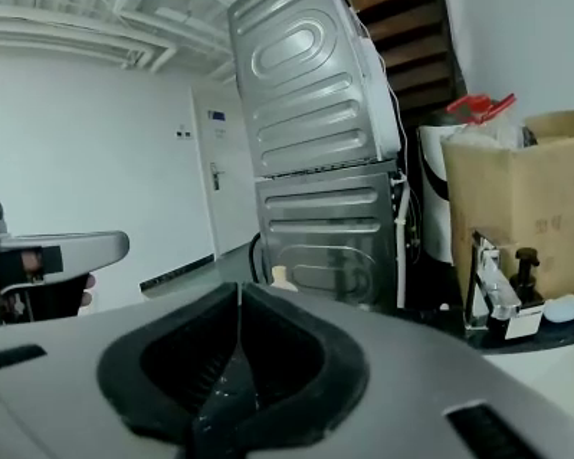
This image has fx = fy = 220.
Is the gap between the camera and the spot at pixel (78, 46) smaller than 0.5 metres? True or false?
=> false
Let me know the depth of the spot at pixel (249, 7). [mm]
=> 601 millimetres
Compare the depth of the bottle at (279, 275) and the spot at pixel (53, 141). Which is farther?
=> the spot at pixel (53, 141)
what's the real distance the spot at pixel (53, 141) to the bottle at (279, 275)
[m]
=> 1.939 metres
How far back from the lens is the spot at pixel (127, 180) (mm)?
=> 1553 millimetres
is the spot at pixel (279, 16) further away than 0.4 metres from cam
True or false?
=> true
